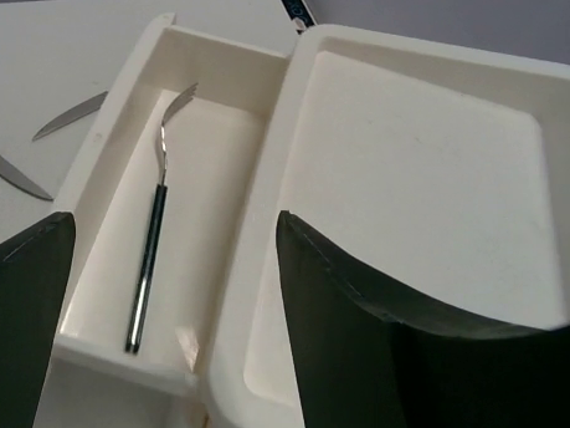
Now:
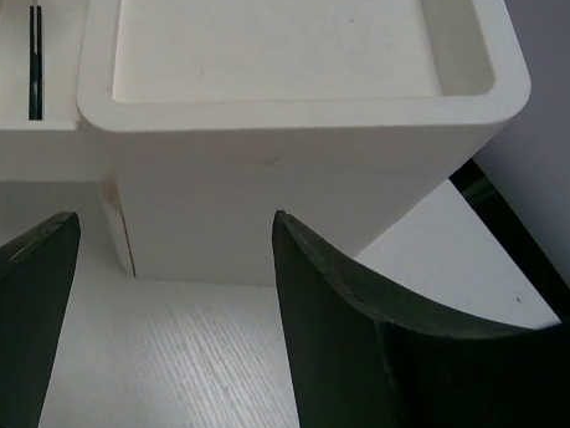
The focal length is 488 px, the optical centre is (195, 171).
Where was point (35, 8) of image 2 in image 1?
[161, 188]
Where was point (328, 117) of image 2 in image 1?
out of view
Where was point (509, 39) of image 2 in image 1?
out of view
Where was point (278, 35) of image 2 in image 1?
hidden
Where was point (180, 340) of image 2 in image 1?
out of view
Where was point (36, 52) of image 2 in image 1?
[157, 240]
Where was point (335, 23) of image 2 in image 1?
hidden
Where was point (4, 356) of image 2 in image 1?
on the gripper
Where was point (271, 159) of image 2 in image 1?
out of view
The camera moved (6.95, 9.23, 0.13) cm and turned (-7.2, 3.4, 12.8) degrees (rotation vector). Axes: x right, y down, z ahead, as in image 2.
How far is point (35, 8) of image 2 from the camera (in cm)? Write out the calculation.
In image 1: (161, 188)
Lens distortion: small
Without the rotation = (161, 188) rotated by (7.2, -3.4, -12.8) degrees = (130, 137)
Parallax in y = 137 - 8 = 129 px
Pixels from centre = 137 - 171 = -34 px
Depth = (focal length * move down - pixels from centre * move ahead) / parallax = (488 * 9.23 - (-34) * 0.13) / 129 = (4504.24 - (-4.42)) / 129 = 4508.66 / 129 = 35.0 cm
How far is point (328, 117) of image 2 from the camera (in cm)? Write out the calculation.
In image 1: out of view, so can't triangulate
Depth by eye ~ 20.6 cm
